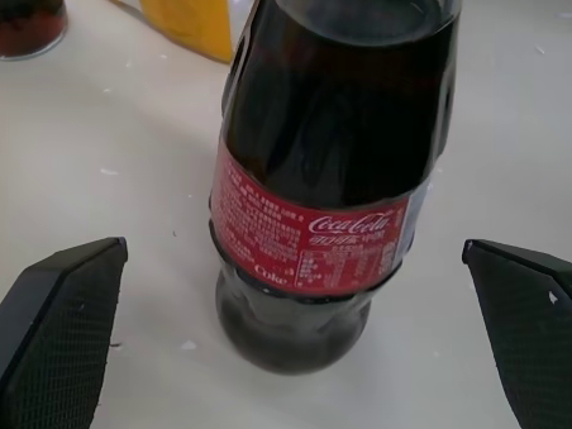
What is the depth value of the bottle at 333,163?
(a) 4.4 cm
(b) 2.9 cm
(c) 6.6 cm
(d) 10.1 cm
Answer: (d)
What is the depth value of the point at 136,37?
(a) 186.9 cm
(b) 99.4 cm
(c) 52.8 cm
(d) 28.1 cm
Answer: (d)
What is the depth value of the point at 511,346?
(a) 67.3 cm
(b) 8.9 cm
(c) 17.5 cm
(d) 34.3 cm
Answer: (b)
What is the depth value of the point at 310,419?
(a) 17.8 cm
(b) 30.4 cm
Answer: (a)
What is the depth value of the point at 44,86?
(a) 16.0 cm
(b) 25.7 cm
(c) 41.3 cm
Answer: (b)
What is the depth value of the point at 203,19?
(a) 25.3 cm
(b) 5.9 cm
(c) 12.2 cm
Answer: (a)
